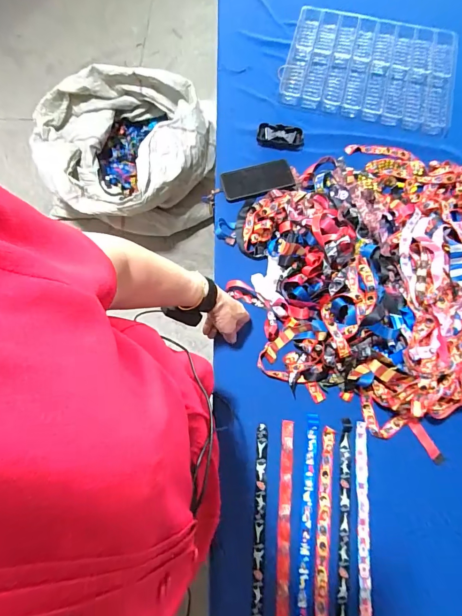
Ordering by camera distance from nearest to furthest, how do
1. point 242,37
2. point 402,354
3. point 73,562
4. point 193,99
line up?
point 73,562 < point 402,354 < point 242,37 < point 193,99

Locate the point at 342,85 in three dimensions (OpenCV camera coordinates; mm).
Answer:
(294, -590, 908)

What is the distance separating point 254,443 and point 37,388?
557 millimetres

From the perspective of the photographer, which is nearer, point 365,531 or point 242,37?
point 365,531

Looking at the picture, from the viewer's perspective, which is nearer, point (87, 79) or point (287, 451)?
point (287, 451)

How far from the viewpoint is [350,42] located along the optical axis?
95.0 centimetres

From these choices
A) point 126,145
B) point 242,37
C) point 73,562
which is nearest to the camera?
point 73,562

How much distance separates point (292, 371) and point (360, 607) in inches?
15.06

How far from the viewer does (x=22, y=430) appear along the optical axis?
167 mm

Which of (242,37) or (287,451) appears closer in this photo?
(287,451)

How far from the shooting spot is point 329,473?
0.669 meters

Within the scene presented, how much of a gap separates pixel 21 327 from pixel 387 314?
0.634 metres

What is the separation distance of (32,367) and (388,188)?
0.838 meters

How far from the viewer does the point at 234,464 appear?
67.0 cm

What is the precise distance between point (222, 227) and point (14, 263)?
2.059 ft

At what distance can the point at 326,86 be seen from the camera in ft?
2.976

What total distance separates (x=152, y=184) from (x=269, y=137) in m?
0.507

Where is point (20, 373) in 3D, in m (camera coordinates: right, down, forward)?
(-0.107, 0.032, 0.182)

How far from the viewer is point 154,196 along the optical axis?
1.243 meters

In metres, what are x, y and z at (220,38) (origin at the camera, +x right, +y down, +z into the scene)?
(-0.034, -0.819, 1.026)

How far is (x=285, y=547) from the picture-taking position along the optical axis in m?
0.640

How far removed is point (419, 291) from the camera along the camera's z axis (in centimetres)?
69.1

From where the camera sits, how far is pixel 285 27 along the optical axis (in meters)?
0.953
